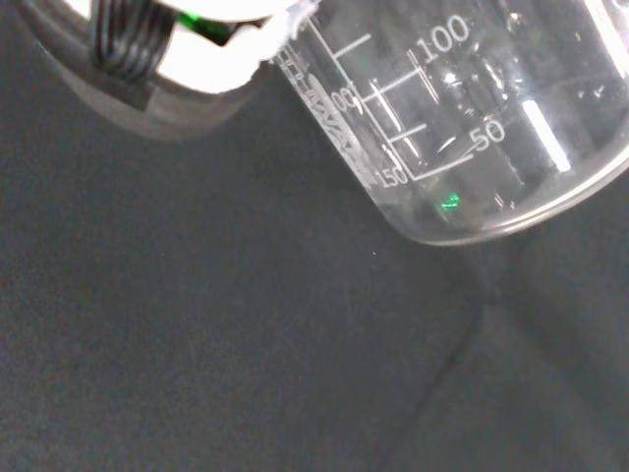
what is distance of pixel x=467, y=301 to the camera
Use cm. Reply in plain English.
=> Pixel x=467, y=301 has a depth from the camera of 34.3 cm.
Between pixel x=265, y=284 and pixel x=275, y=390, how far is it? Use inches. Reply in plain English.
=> A straight line from pixel x=275, y=390 to pixel x=265, y=284 would be 2.0 in long.
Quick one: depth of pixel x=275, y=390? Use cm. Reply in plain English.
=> Pixel x=275, y=390 lies at roughly 27.9 cm from the camera.
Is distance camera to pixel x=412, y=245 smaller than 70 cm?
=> yes
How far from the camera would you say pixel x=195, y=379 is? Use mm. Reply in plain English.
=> From the viewpoint of this photo, pixel x=195, y=379 is 258 mm away.
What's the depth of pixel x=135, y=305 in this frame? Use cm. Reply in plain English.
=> The depth of pixel x=135, y=305 is 24.4 cm.
